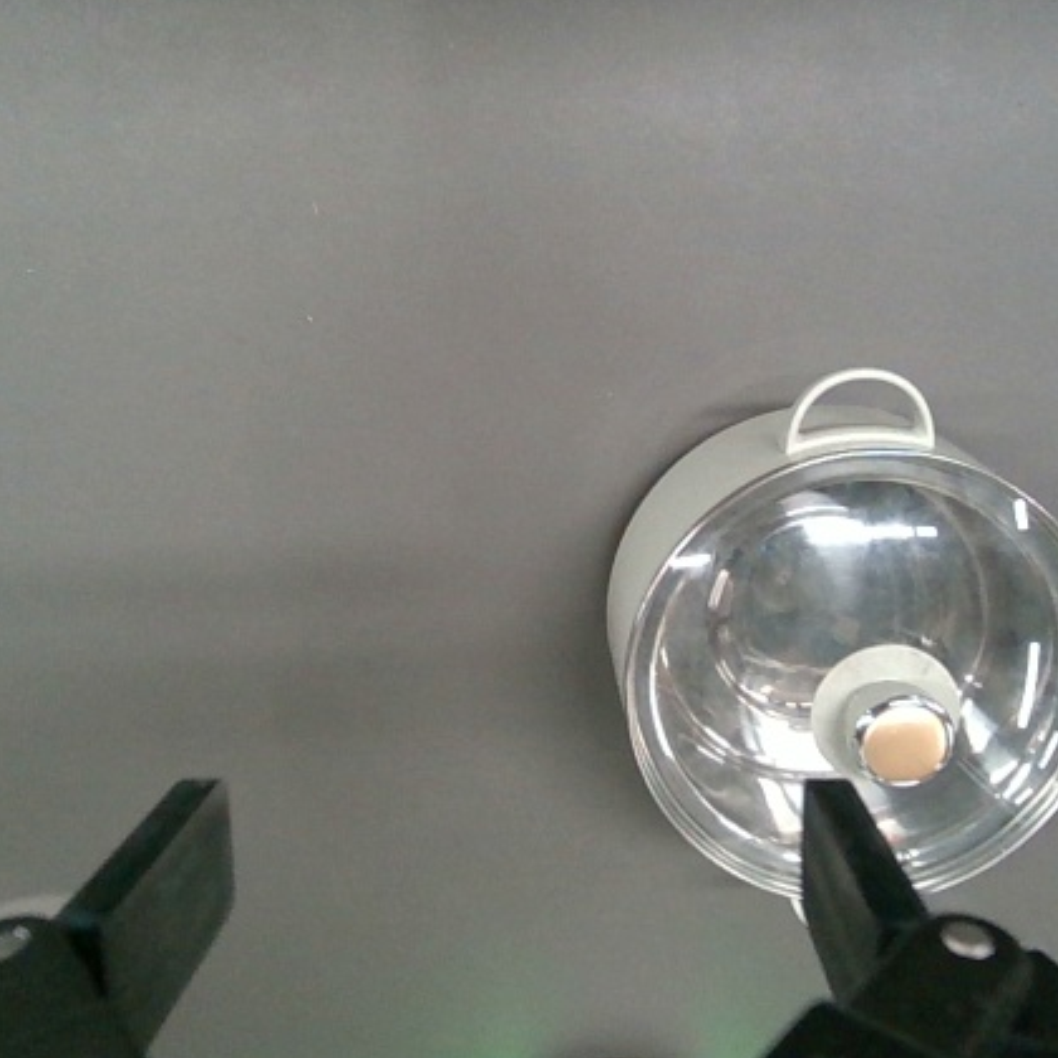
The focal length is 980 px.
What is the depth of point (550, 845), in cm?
64.4
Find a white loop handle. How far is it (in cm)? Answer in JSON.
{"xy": [920, 439], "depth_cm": 46.7}
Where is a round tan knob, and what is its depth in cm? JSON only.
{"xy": [903, 736], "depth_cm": 42.2}
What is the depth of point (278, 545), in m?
0.60
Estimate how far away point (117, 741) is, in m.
0.63
